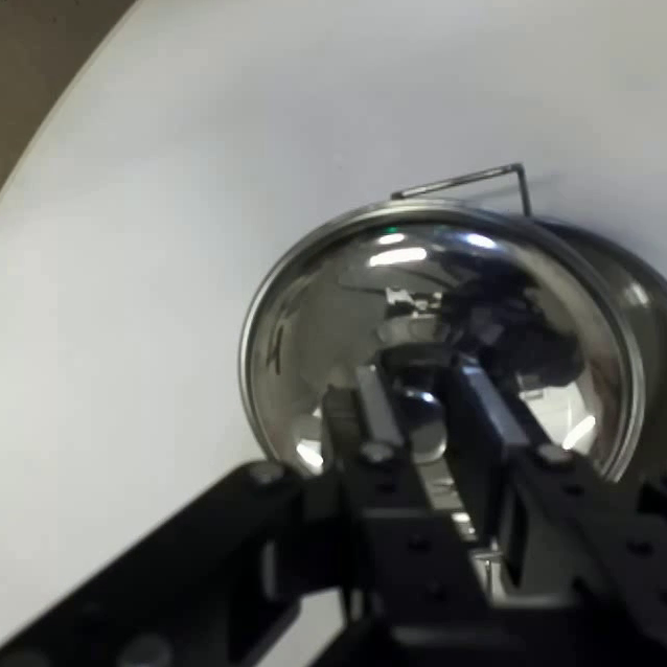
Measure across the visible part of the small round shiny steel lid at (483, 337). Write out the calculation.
Actual span ≈ 9.4 cm
Edge pixels: (244, 333), (635, 340)
Span in the image = √((635 - 244)² + (340 - 333)²) = 391 px
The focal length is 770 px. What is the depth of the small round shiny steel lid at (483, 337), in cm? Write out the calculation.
Distance from the camera = focal length · actual span / span in the image = 770 · 9.4 / 391 = 18.5 cm
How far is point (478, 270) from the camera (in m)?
0.183
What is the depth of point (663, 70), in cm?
20.0
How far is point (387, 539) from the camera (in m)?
0.099
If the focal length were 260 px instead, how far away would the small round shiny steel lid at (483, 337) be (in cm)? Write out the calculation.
Distance from the camera = focal length · actual span / span in the image = 260 · 9.4 / 391 = 6.3 cm
